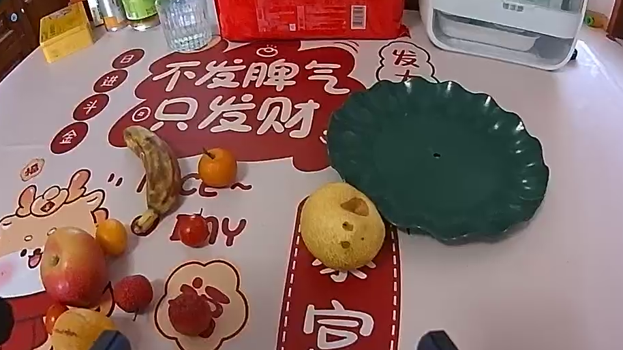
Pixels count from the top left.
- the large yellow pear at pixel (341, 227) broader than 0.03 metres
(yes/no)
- Yes
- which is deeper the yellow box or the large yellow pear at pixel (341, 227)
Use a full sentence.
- Comparing the yellow box with the large yellow pear at pixel (341, 227), the object at greater depth is the yellow box.
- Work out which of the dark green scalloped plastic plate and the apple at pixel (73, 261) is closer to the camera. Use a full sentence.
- In this photo, of the dark green scalloped plastic plate and the apple at pixel (73, 261), the one closer to the camera is the apple.
